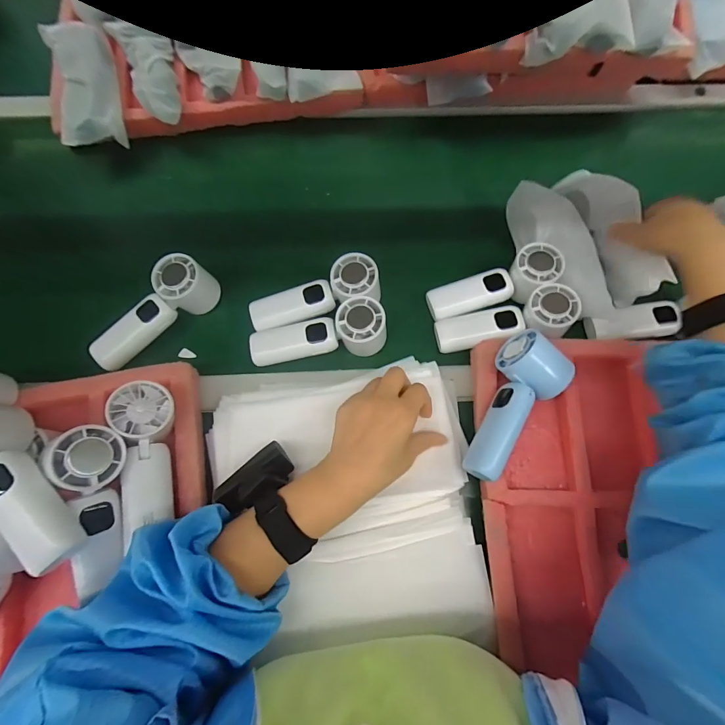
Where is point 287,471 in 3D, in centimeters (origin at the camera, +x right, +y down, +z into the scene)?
(-7.2, 10.5, 35.2)

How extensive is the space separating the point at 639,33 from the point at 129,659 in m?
0.82

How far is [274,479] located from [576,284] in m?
0.40

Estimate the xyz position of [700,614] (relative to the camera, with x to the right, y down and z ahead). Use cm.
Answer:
(18.8, 14.0, 20.4)

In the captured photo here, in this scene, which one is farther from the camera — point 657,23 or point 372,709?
point 657,23

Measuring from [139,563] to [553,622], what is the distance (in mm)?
362

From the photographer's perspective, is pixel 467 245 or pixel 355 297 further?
pixel 467 245

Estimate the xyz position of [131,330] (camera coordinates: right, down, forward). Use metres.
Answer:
(-0.264, -0.036, 0.418)

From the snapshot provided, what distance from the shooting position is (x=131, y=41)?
1.602 ft

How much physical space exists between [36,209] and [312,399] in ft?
2.51

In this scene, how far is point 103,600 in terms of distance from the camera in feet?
0.87

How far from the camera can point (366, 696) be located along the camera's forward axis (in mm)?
234

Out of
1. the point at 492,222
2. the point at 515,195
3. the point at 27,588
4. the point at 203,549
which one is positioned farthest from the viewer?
the point at 492,222

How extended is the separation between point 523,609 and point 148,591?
1.064 feet

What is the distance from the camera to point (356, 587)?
0.33 meters

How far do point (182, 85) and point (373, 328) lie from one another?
0.46 meters

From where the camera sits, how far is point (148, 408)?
0.35 metres

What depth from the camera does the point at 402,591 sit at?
337mm

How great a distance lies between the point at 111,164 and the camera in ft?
1.74

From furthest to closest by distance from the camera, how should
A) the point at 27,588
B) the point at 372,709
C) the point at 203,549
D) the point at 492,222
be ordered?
the point at 492,222 → the point at 27,588 → the point at 203,549 → the point at 372,709

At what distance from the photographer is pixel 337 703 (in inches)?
9.09

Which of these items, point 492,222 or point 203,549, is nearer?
point 203,549

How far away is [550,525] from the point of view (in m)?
0.37
